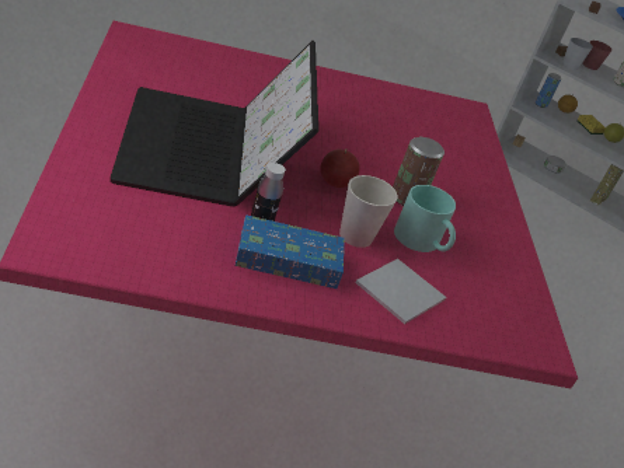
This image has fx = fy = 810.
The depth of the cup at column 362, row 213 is 4.5 ft.
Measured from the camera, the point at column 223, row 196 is 4.6 ft away.
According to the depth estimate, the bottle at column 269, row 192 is 4.4 ft from the camera.
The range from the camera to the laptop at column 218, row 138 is 5.1 ft.
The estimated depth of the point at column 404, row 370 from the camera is 7.6 ft.
